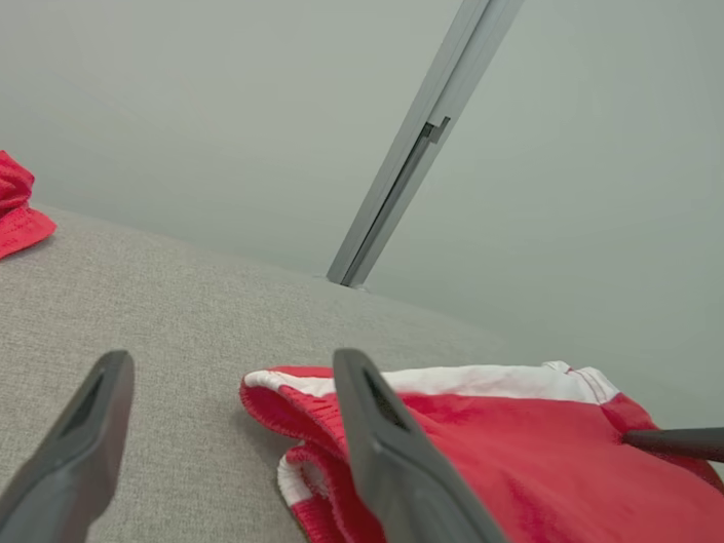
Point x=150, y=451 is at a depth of 19.7 cm.
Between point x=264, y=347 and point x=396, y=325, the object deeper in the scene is point x=396, y=325.
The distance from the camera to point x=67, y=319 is 23.9 cm.
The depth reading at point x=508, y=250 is 83.6 cm.
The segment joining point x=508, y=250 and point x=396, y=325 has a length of 46.1 cm.
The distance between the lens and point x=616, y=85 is 74.0 cm.
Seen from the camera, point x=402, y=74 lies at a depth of 65.1 cm.
